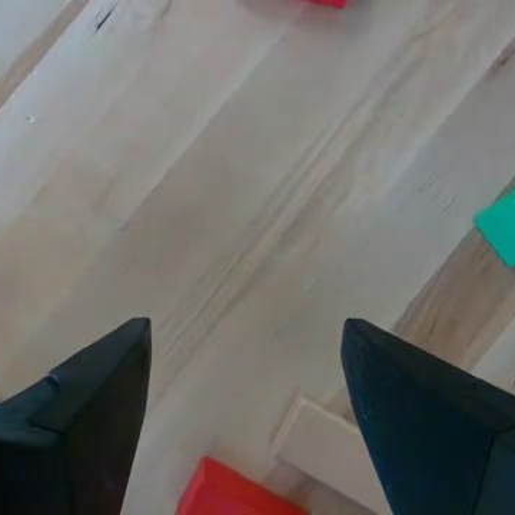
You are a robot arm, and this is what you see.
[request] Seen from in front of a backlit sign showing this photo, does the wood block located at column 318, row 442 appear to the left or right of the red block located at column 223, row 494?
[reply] right
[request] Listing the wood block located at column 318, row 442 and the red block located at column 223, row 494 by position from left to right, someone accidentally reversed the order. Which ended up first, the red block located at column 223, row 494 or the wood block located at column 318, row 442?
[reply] the wood block
